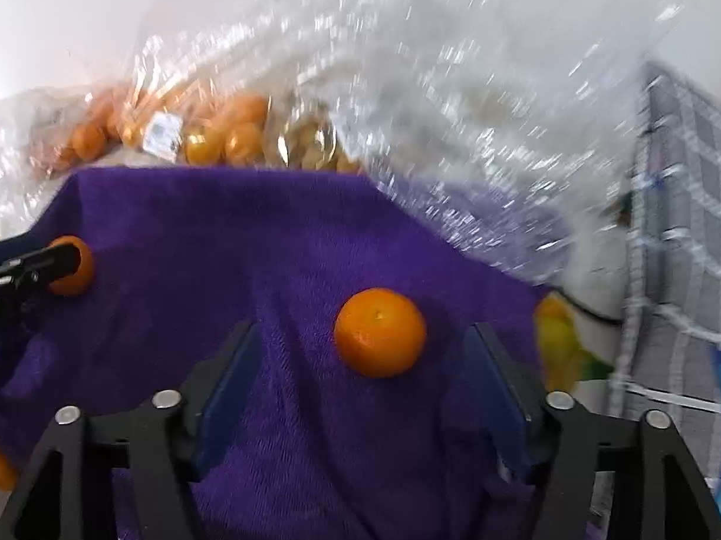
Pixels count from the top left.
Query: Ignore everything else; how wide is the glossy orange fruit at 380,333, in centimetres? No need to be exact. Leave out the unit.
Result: 4
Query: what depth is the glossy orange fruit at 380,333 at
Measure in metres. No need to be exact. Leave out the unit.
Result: 0.15
